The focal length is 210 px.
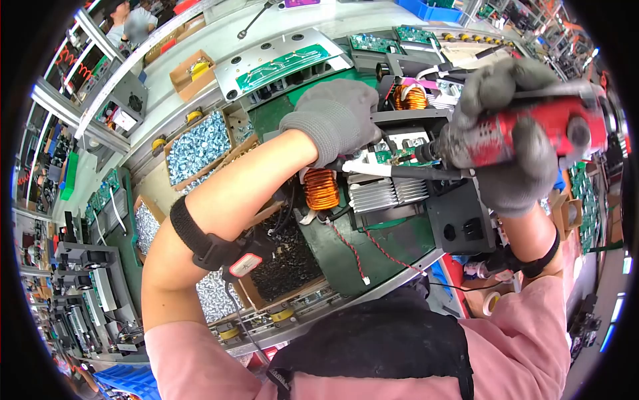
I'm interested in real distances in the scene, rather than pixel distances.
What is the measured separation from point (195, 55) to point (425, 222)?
0.82m

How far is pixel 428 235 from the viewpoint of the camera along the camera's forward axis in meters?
0.36

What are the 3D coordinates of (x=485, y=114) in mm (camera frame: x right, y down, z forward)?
(104, -58, 93)

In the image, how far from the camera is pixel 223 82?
0.35m

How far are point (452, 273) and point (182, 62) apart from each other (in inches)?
56.57

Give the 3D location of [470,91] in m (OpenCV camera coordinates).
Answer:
(0.087, -0.068, 0.086)

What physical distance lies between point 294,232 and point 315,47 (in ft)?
1.40

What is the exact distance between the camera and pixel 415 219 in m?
0.36

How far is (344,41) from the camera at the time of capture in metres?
0.45

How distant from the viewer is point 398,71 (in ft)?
0.84

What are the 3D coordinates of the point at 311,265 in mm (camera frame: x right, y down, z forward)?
(-29, 128, 415)

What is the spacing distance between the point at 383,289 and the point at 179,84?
75.9 cm

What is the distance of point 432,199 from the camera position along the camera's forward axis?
36.6cm

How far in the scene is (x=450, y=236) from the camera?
306mm

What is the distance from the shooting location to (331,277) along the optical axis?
0.34 m

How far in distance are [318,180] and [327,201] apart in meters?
0.03

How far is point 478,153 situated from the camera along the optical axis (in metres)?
0.11
